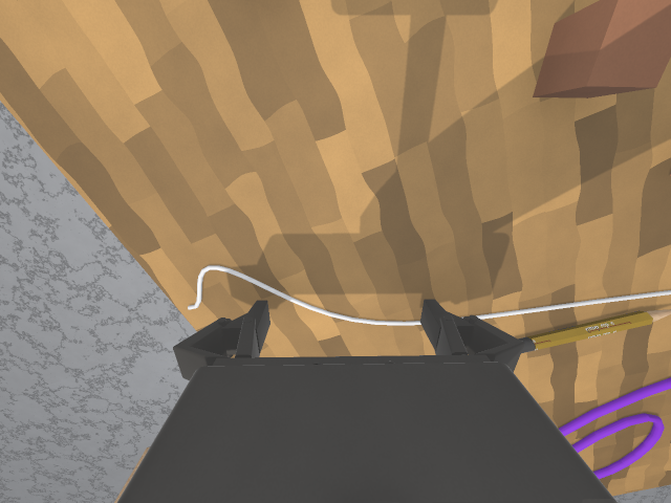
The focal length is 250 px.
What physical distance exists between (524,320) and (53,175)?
1.35m

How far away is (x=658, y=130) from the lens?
13.6 centimetres

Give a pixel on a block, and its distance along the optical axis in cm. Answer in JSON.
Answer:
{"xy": [607, 49], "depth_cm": 9.6}

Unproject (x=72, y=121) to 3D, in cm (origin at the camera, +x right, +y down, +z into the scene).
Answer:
(-13.6, -6.8, 12.8)

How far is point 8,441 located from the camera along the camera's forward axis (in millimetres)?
1487

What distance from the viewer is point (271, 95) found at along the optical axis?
0.12m

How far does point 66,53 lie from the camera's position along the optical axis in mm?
117

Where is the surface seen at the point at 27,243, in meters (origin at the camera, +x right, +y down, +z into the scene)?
(-1.203, -0.031, 0.963)

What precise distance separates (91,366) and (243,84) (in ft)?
5.77

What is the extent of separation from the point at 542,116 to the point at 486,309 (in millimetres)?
127

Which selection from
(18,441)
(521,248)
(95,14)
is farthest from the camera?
(18,441)

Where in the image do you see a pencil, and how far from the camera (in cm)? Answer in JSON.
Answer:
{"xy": [592, 329], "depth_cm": 18.5}

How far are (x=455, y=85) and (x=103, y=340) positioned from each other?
164.8 centimetres

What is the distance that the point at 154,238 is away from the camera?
156 mm

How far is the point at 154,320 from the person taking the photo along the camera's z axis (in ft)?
3.71

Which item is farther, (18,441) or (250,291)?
(18,441)

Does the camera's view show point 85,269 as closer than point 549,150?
No

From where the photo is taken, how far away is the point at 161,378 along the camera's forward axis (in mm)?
1291

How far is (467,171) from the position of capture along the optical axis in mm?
143
